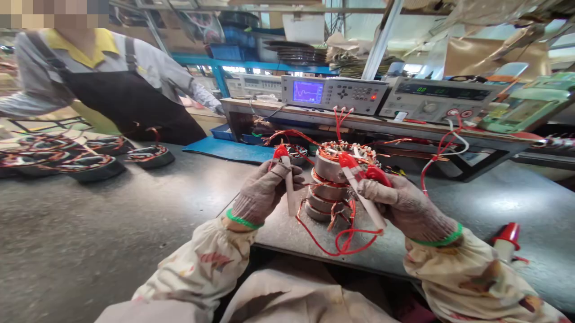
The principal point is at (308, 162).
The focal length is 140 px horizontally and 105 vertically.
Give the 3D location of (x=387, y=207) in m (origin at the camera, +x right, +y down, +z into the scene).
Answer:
(0.101, 0.076, 0.179)

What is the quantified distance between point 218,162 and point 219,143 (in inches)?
8.12

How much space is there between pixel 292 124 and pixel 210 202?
0.781 m

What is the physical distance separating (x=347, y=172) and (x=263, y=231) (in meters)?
0.347

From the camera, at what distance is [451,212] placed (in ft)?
1.629

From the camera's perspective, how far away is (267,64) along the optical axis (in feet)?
4.383

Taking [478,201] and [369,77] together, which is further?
[369,77]

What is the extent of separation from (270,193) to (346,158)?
126 millimetres

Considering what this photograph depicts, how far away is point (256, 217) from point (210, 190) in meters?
0.440

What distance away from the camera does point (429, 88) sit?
474 mm

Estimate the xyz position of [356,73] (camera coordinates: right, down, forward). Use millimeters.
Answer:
(385, -935, 1112)

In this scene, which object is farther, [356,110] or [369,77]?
[369,77]

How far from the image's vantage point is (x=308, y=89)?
1.802 ft

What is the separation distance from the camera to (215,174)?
589 mm

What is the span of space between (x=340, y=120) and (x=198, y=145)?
2.364 ft

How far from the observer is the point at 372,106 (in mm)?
530

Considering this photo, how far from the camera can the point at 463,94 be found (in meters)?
0.463

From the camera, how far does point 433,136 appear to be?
1.757 feet

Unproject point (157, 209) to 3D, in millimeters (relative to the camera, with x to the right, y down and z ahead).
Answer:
(-458, 192, 430)

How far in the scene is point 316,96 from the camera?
0.560 m
